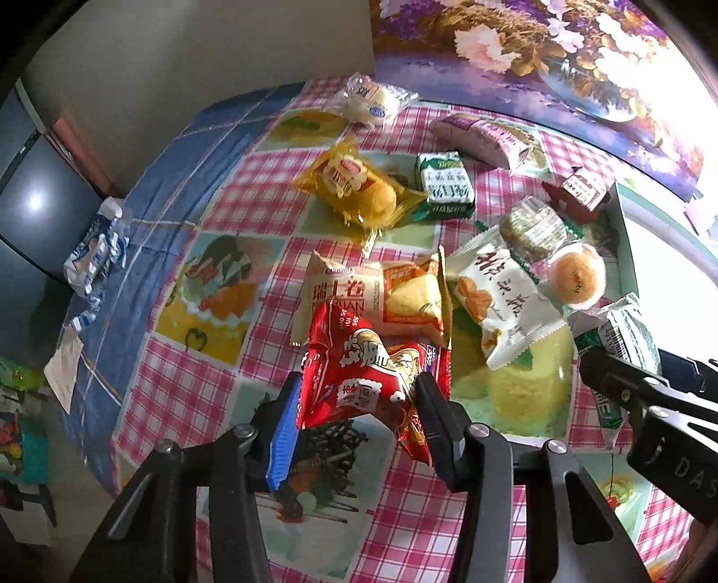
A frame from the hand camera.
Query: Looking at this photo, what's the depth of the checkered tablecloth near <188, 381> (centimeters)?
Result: 19.3
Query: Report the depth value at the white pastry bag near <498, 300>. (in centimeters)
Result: 15.7
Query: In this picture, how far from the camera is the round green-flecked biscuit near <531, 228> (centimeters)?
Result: 17.6
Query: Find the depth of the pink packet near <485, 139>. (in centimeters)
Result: 20.5
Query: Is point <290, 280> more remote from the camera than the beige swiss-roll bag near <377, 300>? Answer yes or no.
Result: Yes.
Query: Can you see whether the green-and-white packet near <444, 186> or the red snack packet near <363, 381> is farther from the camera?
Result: green-and-white packet
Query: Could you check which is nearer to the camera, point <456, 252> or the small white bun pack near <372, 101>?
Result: point <456, 252>
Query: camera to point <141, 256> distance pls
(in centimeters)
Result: 26.8
